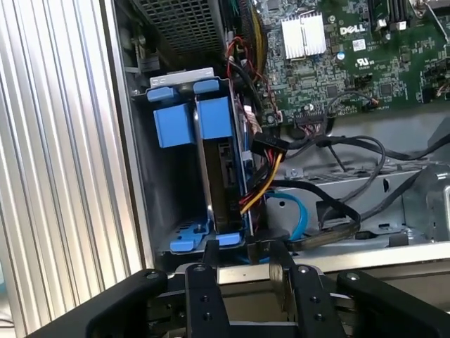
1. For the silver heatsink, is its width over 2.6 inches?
nope
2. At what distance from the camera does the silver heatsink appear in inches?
Approximately 12 inches.
